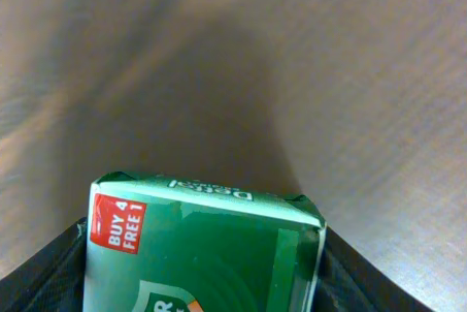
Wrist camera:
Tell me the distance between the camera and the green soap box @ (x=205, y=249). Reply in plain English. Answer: I'd say 73 mm.
